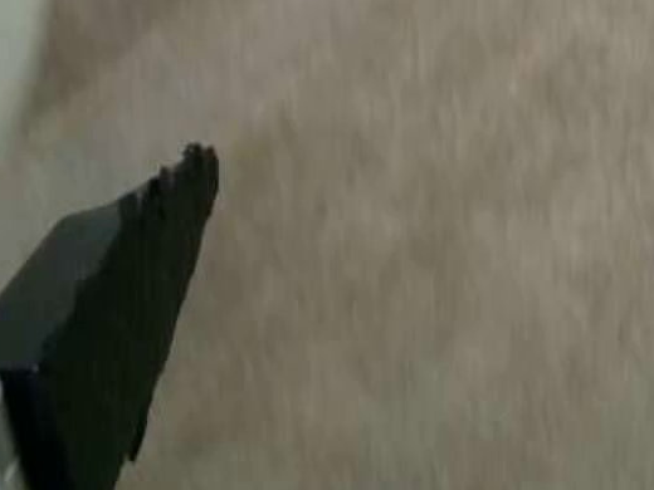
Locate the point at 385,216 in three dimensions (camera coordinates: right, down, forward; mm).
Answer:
(34, -12, 344)

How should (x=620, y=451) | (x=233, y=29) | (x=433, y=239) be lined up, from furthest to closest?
(x=233, y=29)
(x=433, y=239)
(x=620, y=451)

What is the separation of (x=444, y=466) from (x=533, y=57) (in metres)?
0.201

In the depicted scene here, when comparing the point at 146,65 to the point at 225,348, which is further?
the point at 146,65

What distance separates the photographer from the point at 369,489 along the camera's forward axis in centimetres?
28.5

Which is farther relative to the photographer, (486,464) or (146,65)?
(146,65)

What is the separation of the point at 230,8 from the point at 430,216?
199mm

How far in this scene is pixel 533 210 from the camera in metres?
0.323

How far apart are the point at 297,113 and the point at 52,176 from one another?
15.5cm

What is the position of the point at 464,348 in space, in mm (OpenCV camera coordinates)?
(69, 38, 301)

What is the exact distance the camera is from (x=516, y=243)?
1.040ft

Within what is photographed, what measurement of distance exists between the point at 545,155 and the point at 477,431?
0.128 m

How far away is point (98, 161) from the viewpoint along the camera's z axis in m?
0.405

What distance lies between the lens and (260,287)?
34.4 centimetres

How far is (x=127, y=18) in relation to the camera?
458 mm

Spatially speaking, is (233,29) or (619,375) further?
(233,29)

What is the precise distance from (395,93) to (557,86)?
100 mm

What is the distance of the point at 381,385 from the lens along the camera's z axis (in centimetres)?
30.4

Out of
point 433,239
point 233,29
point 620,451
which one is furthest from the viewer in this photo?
point 233,29

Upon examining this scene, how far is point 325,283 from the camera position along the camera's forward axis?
0.335m

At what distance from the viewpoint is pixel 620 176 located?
12.52 inches

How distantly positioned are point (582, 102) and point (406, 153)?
10.8cm

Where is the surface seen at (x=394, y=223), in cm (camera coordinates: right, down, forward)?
(3.8, -0.9, 34.0)
